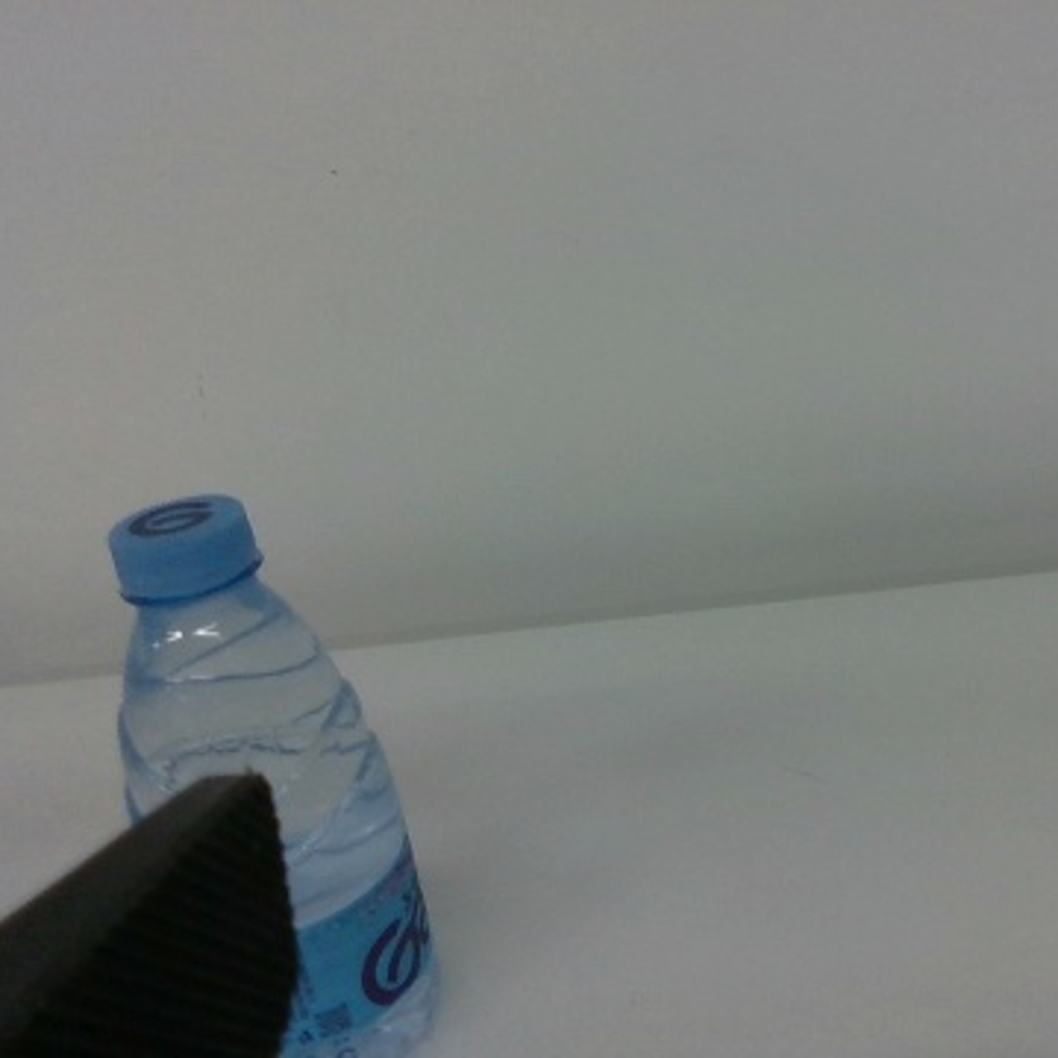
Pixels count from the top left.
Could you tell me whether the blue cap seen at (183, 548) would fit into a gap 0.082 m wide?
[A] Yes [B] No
[A] Yes

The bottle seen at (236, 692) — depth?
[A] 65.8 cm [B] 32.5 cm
[B] 32.5 cm

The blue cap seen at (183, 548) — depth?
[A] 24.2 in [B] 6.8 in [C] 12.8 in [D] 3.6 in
[C] 12.8 in

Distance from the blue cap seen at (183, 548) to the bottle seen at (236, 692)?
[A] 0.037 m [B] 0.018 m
[A] 0.037 m

